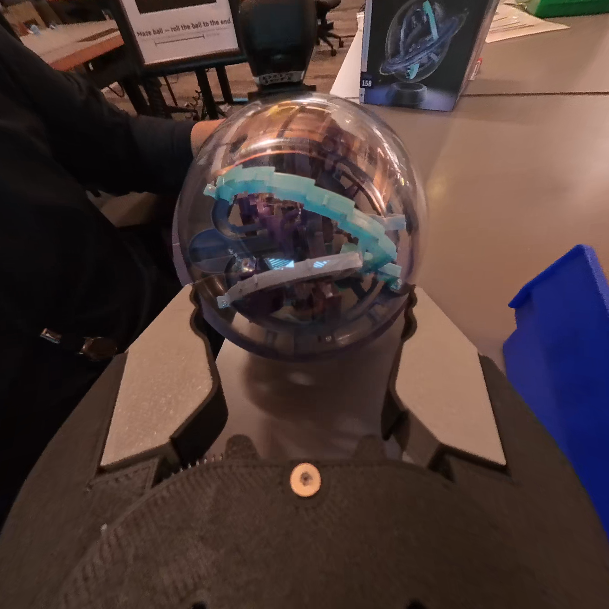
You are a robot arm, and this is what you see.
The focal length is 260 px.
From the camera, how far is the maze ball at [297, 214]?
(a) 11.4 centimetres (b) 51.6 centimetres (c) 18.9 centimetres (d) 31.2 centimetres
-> a
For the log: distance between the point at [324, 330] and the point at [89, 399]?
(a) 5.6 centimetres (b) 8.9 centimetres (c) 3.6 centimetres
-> b
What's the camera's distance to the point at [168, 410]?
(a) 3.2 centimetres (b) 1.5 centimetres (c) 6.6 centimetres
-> c
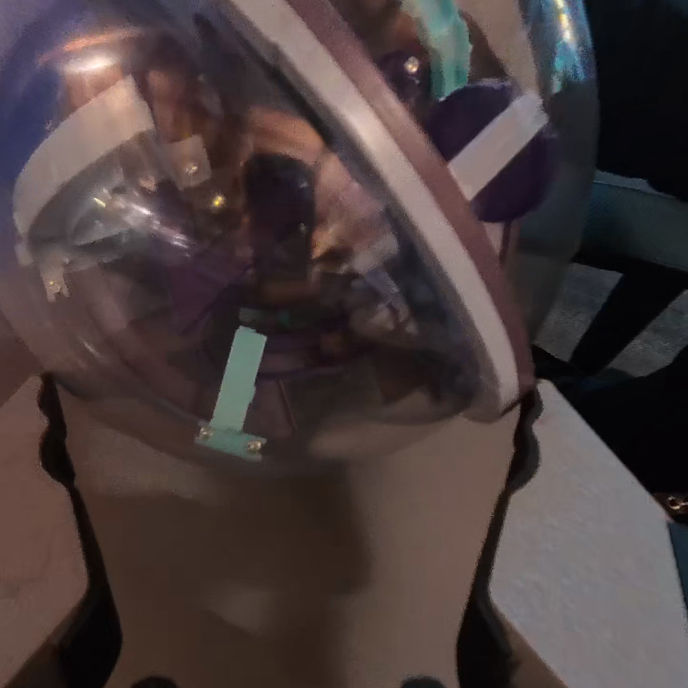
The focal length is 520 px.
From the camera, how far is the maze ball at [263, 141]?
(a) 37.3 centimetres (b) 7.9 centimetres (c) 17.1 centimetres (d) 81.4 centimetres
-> b
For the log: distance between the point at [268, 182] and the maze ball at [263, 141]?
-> 0.6 centimetres
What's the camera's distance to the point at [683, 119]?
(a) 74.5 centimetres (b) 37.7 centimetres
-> b
